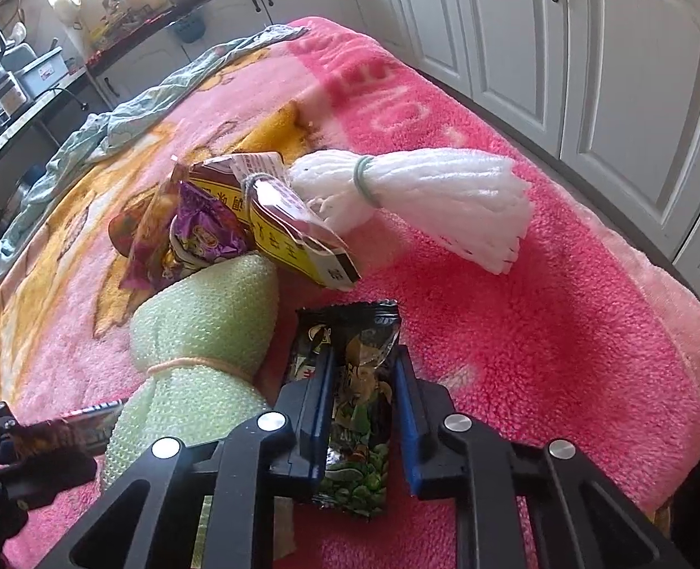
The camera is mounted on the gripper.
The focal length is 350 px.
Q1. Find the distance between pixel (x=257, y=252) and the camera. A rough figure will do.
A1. 150 millimetres.

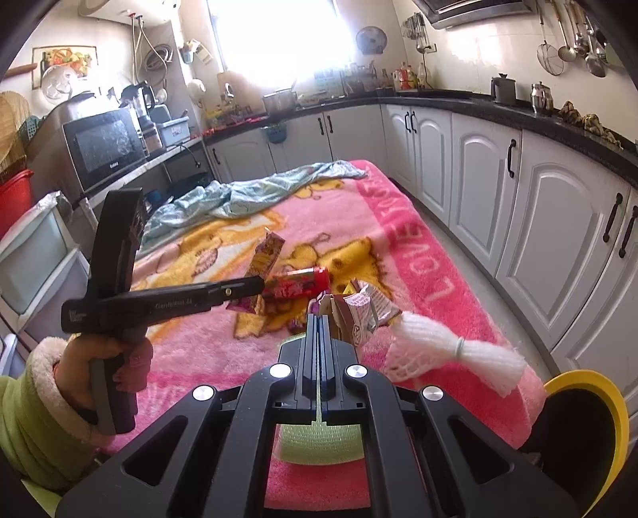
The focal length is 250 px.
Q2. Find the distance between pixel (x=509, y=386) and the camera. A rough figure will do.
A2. 134 millimetres.

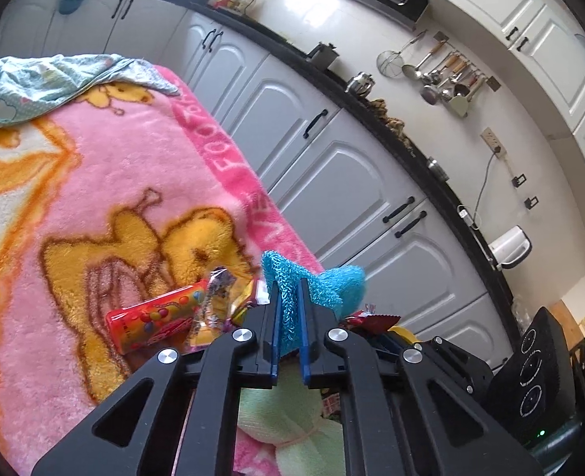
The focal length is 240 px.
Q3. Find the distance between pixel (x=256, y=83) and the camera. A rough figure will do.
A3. 813 millimetres.

